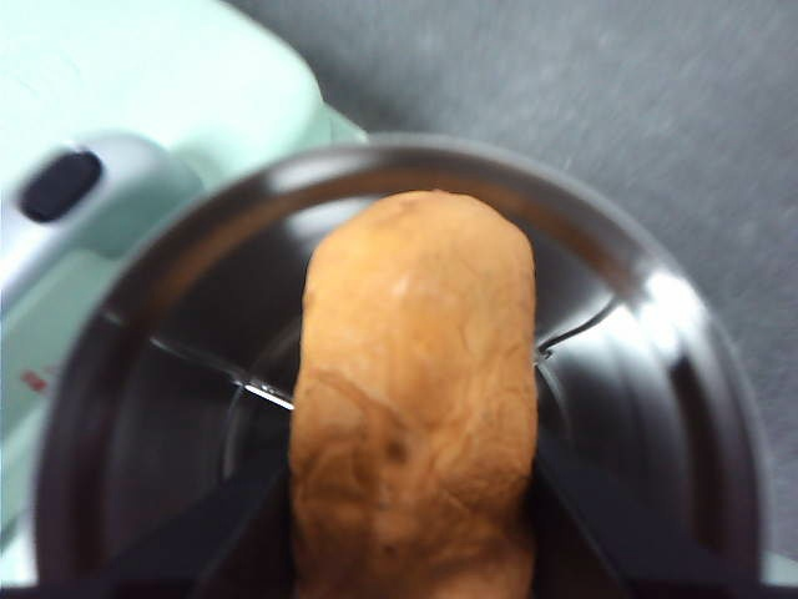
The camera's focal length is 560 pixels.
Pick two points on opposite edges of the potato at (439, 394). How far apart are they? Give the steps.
Actual size ≈ 4.1 cm
Opposite edges: (293, 394), (536, 394)
Size in the image = 536 - 293 = 243 px
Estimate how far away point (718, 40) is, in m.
0.315
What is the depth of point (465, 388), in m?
0.084
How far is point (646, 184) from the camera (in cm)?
29.2
